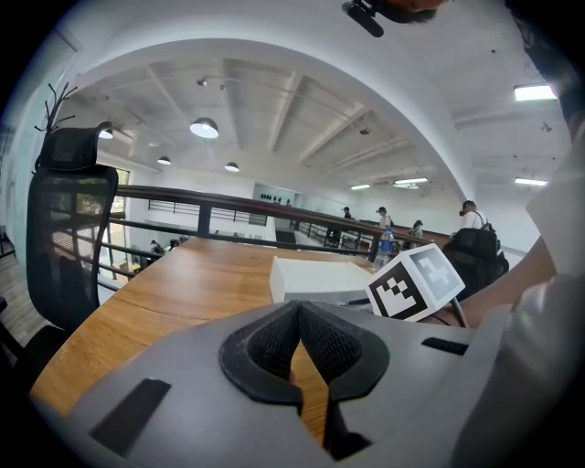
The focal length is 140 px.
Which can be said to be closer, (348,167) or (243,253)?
(243,253)

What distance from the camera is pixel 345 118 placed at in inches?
105.66

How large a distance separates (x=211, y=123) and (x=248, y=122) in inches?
93.93

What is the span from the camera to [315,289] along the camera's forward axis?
0.24 m

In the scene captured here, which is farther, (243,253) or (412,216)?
(412,216)

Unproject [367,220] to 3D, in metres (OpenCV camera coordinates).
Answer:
(3.101, -0.511, 5.558)

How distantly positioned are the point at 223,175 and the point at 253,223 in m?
2.40

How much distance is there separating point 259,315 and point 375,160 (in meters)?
5.35

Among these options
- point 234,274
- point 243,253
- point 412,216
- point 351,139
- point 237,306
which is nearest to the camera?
point 237,306

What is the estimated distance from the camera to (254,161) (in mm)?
5044

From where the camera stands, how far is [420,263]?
0.358 feet

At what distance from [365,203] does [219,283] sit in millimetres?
6456

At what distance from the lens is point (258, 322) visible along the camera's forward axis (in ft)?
0.23

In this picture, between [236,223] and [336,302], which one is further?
[236,223]

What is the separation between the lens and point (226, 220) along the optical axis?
515.0cm

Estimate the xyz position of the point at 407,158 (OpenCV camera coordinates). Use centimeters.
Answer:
(330.4, -220.9, 314.6)

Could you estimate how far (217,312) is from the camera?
20.7 centimetres

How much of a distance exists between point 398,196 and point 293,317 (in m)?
6.31

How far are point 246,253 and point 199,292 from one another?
296 mm

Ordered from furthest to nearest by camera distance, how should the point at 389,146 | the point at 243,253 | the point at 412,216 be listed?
the point at 412,216, the point at 389,146, the point at 243,253

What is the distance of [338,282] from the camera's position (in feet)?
0.93

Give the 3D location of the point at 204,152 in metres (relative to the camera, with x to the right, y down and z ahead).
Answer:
(-3.576, -3.131, 4.315)

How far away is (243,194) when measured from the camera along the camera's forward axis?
5.32 meters
